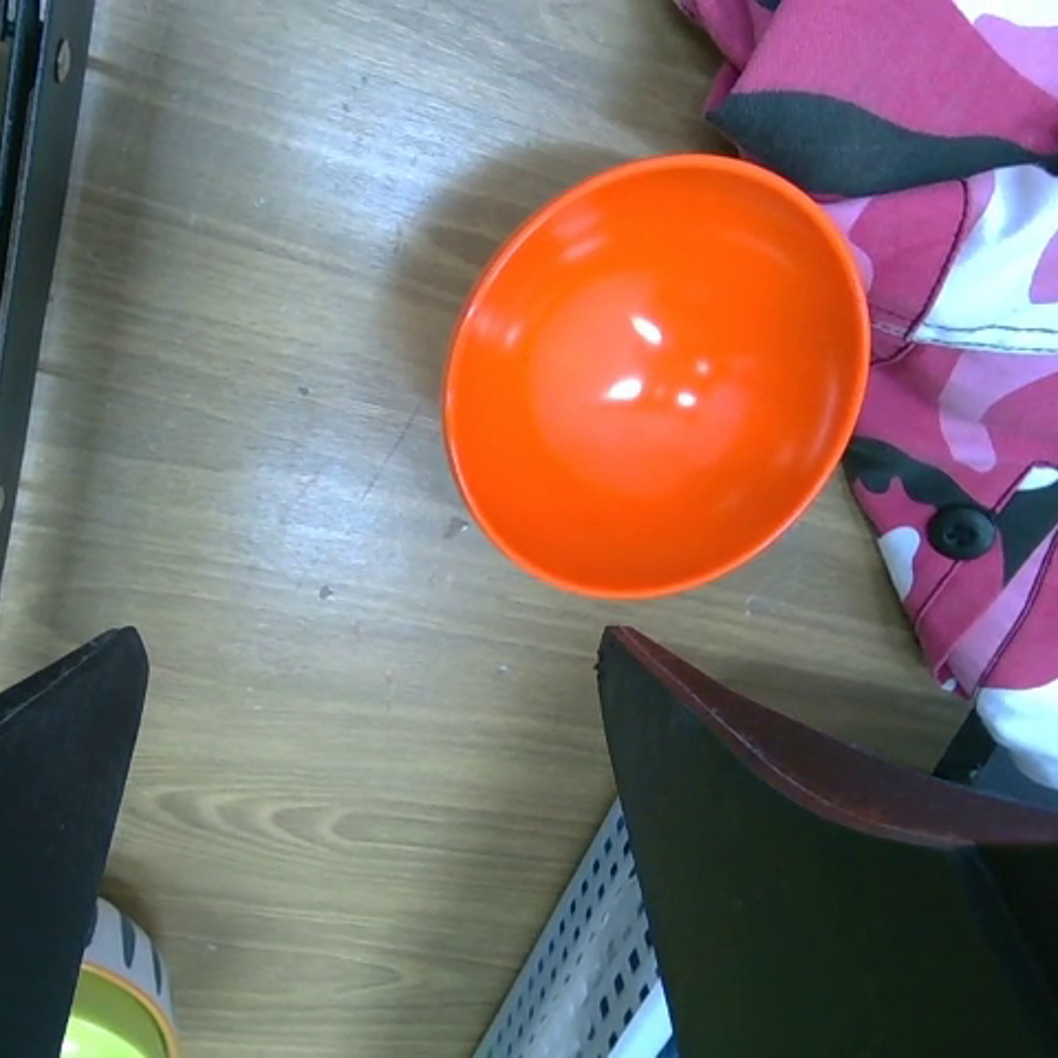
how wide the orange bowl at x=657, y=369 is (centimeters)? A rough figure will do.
11 cm
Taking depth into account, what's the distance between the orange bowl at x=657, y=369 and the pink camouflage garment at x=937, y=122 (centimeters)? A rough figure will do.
9 cm
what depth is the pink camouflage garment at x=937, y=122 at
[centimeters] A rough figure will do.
20 cm
